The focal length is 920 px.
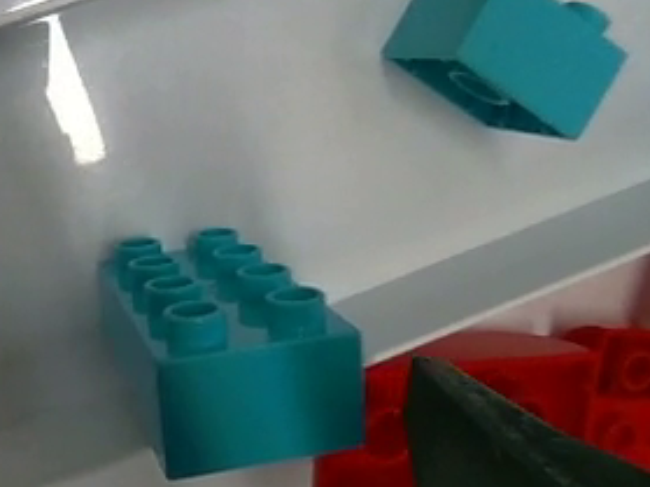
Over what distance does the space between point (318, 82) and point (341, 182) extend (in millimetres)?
22

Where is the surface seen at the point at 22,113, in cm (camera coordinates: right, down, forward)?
(-5.9, -2.6, 17.3)

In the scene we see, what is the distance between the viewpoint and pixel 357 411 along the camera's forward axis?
0.14 m

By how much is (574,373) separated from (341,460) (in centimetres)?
5.5

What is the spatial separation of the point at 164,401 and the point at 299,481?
90 millimetres

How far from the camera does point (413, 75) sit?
0.20 meters

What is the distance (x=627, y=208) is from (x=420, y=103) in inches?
2.09

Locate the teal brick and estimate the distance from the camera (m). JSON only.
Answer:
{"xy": [224, 346], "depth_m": 0.135}

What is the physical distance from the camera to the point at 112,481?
0.20 meters

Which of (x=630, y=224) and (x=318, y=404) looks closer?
(x=318, y=404)

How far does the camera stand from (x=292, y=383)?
135mm

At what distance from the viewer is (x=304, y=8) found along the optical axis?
19.0 cm

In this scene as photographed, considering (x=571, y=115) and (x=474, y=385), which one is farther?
(x=571, y=115)

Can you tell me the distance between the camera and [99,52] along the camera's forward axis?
17.6cm

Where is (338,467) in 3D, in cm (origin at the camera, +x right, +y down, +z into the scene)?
(0.3, 4.6, 19.0)

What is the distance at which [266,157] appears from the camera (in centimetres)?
19.3

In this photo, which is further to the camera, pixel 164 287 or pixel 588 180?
pixel 588 180

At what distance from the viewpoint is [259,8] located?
0.19 metres
